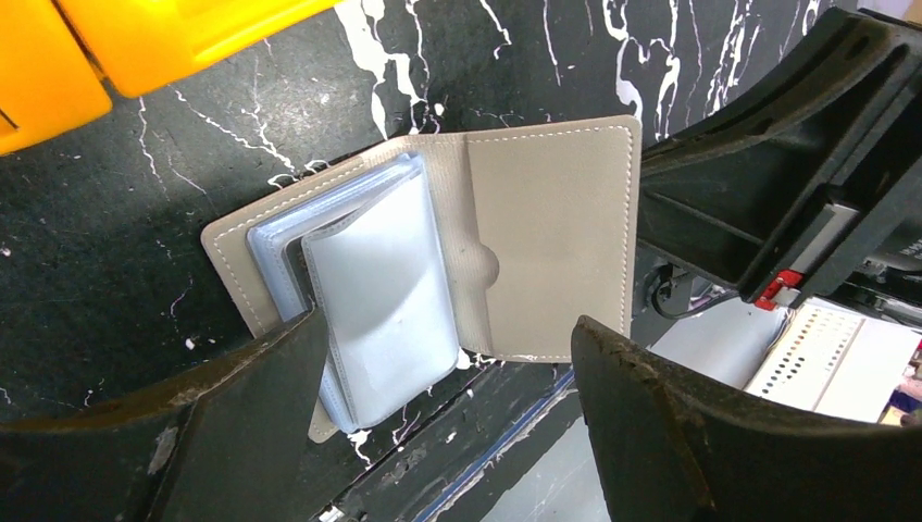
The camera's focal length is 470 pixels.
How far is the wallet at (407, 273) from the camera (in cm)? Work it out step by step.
Actual size ≈ 13.9 cm
Opposite edges: (248, 325), (637, 199)
Apparent size = √((637 − 248)² + (325 − 199)²) = 409 px
Depth = focal length × actual size / apparent size = 470 × 13.9 / 409 = 16.0 cm
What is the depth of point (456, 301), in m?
0.199
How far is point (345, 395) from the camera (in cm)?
17.5
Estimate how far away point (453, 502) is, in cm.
29.1
